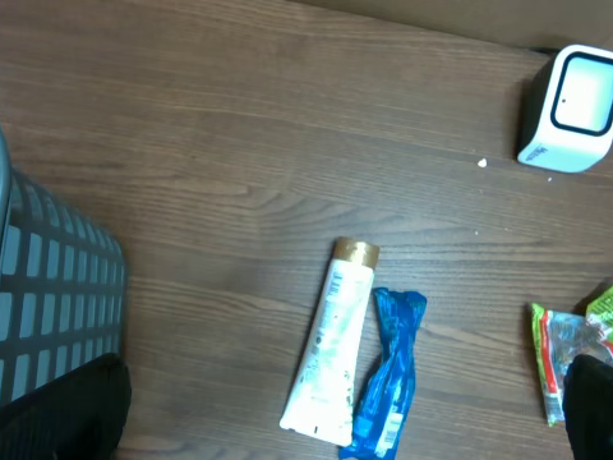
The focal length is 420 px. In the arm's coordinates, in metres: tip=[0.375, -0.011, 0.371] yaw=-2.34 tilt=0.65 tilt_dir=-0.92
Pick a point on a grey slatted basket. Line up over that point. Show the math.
Grey slatted basket: pixel (27, 280)
Spot straight below the gripper: (300, 324)
Offset right in the image ≈ -0.169 m
Offset up in the image ≈ 0.030 m
Image right, in the arm's axes = (cos(yaw), sin(yaw)) = (cos(-2.34), sin(-2.34)) = (-0.696, -0.718)
Image up, in the arm's axes = (-sin(yaw), cos(yaw)) = (0.718, -0.696)
Move = offset right · image right + offset up · image up = -0.169 · (-0.696, -0.718) + 0.030 · (0.718, -0.696) = (0.139, 0.100) m
Target = tip + move = (0.375, -0.011) + (0.139, 0.100) = (0.514, 0.089) m
Distance to move = √(0.139² + 0.100²) = 0.171 m
Already lined up (within 0.02 m)? 0.171 ≥ 0.02, so no
